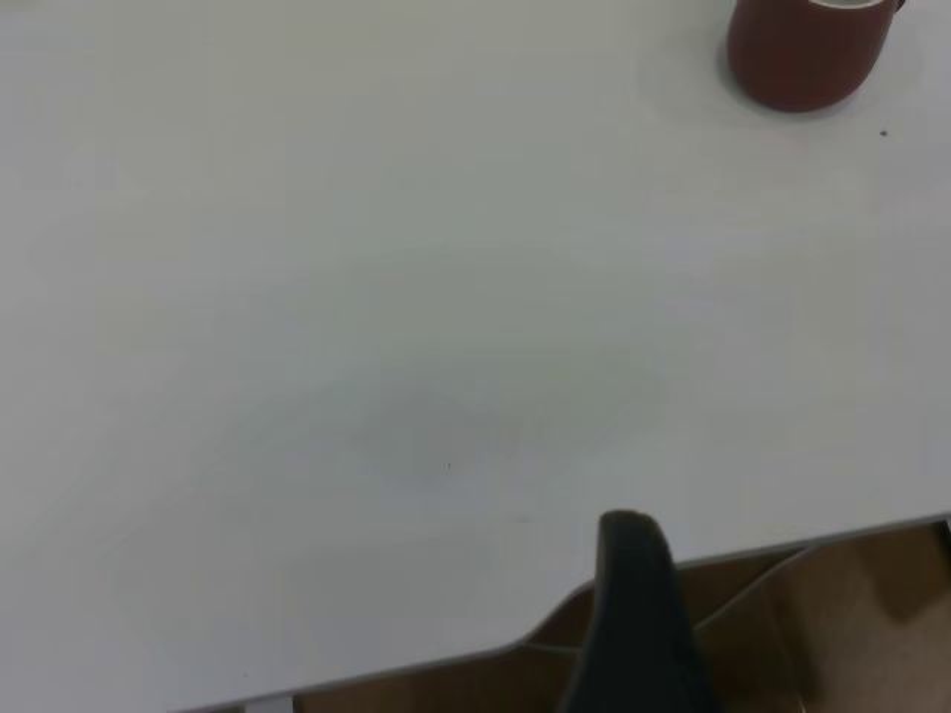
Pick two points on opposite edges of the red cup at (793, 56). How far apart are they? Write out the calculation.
True span ≈ 8.9 cm
Edges: (727, 56), (877, 56)
Span in the image = 877 - 727 = 150 px
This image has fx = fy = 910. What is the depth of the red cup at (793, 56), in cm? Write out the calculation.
Depth = focal length * true span / span in the image = 910 * 8.9 / 150 = 54.0 cm
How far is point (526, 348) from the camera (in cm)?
51.4
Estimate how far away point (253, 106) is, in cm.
59.1
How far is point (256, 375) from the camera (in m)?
0.505
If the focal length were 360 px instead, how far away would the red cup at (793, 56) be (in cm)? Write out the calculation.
Depth = focal length * true span / span in the image = 360 * 8.9 / 150 = 21.4 cm
